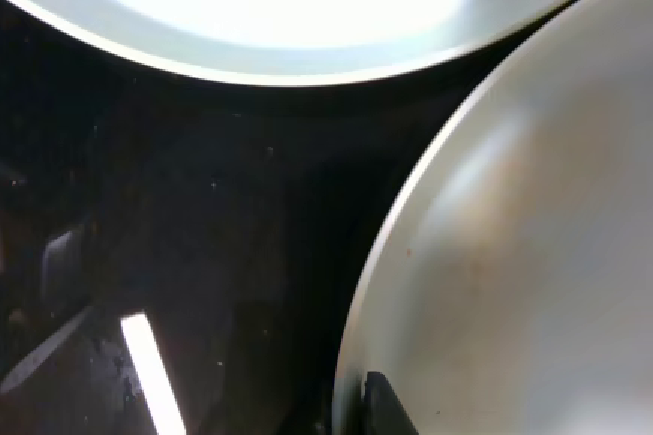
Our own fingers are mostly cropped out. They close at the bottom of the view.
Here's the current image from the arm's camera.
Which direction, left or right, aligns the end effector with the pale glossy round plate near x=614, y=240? right
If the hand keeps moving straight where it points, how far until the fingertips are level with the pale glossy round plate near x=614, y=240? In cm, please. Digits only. 3.1
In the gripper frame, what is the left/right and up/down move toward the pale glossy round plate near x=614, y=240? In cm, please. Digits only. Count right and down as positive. 6.4, -2.4
